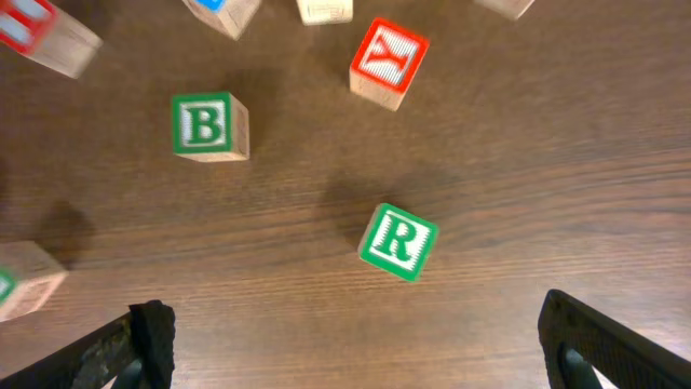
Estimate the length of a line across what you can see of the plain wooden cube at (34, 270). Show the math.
Real size ~ 3.8 cm
Edge pixels: (34, 242), (34, 310)
Size in the image = 310 - 242 = 68 px
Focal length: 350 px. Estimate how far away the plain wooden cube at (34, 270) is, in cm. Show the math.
Distance = focal length * real size / size in the image = 350 * 3.8 / 68 = 19.6 cm
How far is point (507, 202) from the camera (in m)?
0.196
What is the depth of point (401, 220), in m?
0.168
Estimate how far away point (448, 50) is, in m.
0.201
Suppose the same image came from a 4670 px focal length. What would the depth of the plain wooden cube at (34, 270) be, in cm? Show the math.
Distance = focal length * real size / size in the image = 4670 * 3.8 / 68 = 261.0 cm
